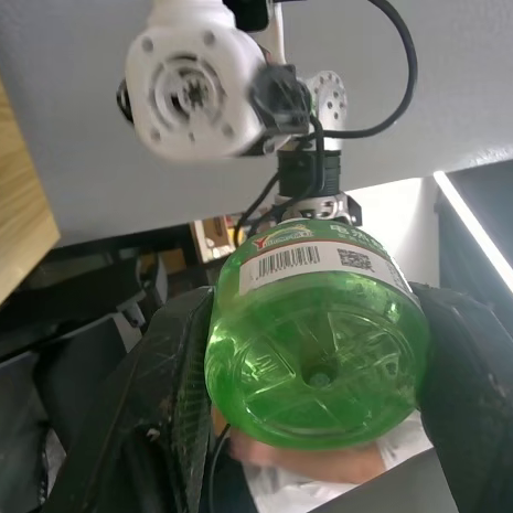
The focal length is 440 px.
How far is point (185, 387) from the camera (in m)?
0.065
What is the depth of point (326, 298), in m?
0.070
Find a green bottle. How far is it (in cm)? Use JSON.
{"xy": [317, 348], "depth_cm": 7.5}
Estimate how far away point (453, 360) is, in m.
0.069
